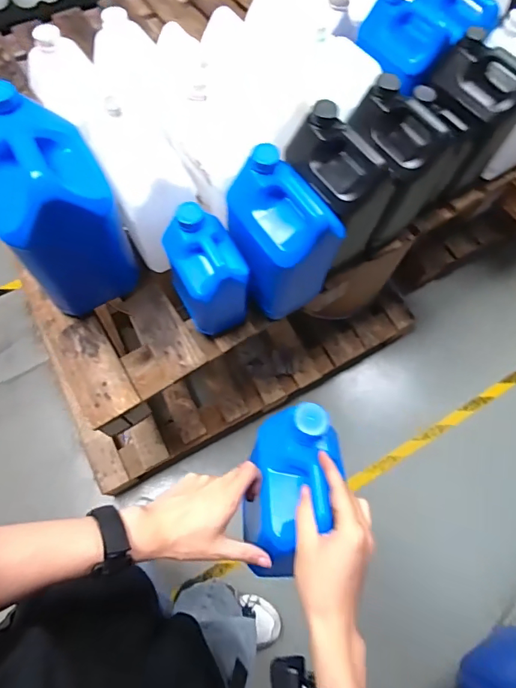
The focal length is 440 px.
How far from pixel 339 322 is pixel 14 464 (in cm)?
117.9

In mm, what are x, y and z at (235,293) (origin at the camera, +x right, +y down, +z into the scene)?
(-39, -91, 768)

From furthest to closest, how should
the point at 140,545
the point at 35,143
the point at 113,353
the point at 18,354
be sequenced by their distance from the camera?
the point at 18,354, the point at 113,353, the point at 35,143, the point at 140,545

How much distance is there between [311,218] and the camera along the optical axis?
618mm

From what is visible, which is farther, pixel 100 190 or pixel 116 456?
pixel 116 456

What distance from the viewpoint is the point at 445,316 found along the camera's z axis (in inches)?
62.64

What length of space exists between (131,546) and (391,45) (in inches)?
38.43

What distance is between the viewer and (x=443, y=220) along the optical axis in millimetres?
1013

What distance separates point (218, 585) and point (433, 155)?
3.703 feet

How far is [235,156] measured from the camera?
752mm

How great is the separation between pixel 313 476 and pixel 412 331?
1.252 m

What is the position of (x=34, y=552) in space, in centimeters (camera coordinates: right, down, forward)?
(-18.6, 17.0, 39.0)

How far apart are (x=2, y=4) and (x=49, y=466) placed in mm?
1984

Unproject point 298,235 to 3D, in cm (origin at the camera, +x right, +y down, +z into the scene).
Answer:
(6.0, -16.1, 63.8)

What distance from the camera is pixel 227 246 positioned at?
70.4cm

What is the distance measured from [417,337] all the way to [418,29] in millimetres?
1044

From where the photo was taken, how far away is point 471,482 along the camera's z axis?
163.2 centimetres

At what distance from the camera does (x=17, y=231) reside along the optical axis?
1.937 feet

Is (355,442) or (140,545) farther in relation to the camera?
(355,442)

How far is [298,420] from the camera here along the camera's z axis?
1.758 feet

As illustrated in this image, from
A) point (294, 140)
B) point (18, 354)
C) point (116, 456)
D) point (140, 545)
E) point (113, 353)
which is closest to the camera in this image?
point (140, 545)

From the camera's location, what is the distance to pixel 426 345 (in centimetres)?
162.5

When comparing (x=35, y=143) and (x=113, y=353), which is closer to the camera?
(x=35, y=143)
